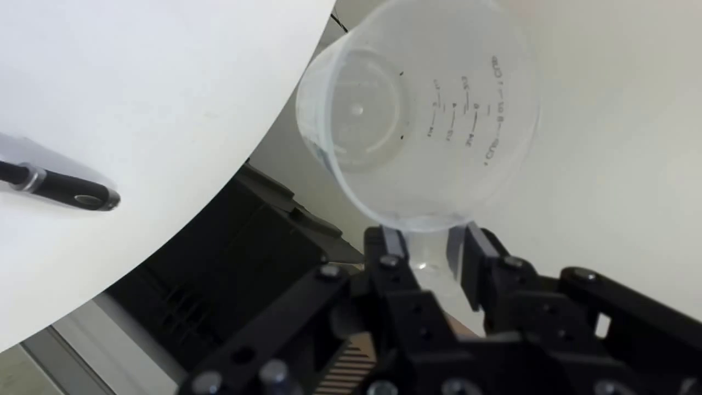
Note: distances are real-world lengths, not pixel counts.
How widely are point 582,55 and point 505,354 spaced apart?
0.853 metres

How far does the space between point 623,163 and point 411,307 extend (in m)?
0.898

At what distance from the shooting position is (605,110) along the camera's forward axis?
0.792 m

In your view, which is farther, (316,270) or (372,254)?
(372,254)

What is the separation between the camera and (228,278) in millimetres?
859

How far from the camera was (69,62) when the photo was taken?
1.050 feet

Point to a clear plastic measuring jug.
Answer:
(428, 120)

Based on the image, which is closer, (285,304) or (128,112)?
(285,304)

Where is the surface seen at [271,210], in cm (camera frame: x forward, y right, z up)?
(86.8, -17.4, -2.5)

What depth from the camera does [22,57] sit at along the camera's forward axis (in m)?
0.292

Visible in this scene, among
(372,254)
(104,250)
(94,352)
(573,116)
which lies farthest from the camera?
(94,352)

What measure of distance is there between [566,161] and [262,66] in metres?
0.674

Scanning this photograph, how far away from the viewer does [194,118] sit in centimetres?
47.0

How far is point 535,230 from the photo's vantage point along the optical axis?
95.3 centimetres

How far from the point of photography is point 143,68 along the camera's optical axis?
378mm

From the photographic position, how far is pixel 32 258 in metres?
0.391

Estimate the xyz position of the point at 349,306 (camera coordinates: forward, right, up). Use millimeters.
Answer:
(117, -1, -31)

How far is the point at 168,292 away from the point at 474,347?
0.873 m
